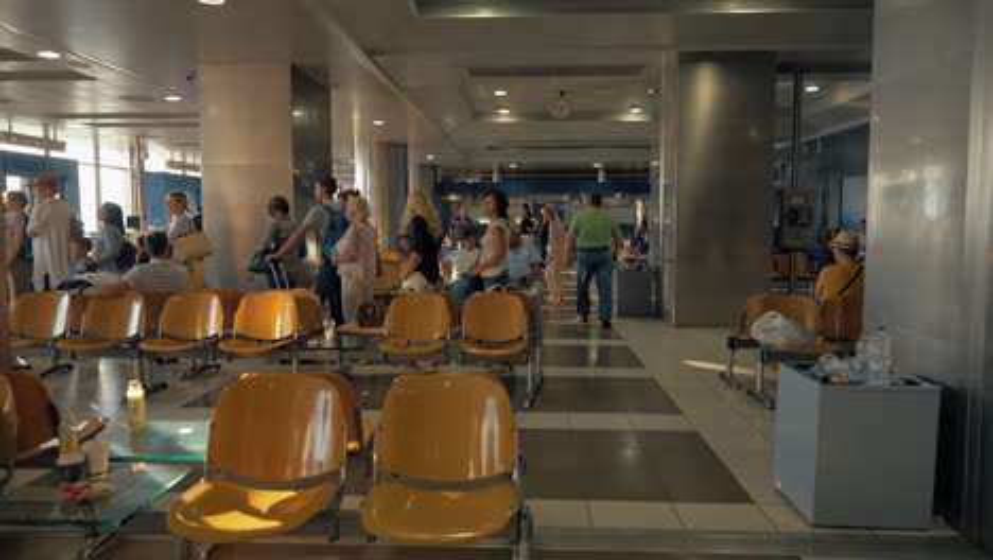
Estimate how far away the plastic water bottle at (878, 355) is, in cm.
318.2
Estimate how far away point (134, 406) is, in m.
3.141
